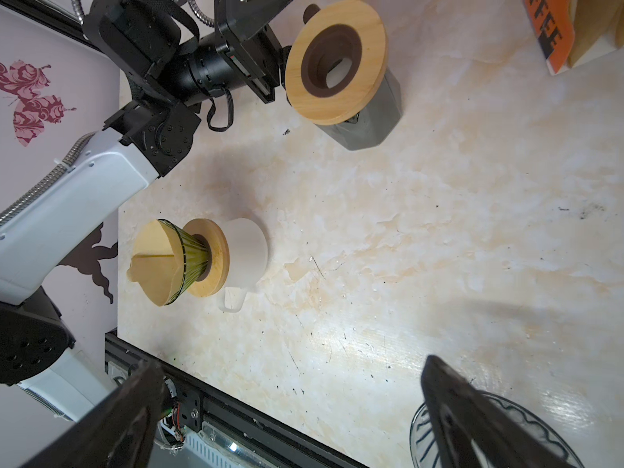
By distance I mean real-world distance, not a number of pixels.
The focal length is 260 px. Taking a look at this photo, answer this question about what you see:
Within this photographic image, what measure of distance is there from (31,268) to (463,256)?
430mm

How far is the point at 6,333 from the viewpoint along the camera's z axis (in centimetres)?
22.5

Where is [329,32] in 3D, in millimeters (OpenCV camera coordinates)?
(15, -174, 237)

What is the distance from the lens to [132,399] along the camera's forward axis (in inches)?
2.97

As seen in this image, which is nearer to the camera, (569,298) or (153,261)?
(569,298)

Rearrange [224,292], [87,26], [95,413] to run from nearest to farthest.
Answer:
[95,413], [87,26], [224,292]

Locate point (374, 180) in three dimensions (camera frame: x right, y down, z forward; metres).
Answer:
(0.075, -0.063, 0.329)

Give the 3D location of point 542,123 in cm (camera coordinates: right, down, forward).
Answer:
(20.9, -9.5, 25.5)

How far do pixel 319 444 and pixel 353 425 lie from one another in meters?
0.067

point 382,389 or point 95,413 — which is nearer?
point 95,413

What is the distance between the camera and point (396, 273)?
0.320 metres

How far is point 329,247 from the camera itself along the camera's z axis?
361mm

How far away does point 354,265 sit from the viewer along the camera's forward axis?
345mm

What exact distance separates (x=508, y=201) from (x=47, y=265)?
1.499 ft

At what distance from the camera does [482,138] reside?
27.6 centimetres

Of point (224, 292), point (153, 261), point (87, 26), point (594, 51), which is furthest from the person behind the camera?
point (224, 292)

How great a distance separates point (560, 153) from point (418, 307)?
0.187m

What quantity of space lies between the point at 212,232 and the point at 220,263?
0.132 feet

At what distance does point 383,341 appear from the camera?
330 mm

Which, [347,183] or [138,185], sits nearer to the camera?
[138,185]

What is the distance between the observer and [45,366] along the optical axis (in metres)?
0.263

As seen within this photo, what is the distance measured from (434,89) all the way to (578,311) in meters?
0.235

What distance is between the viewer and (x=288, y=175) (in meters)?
0.391
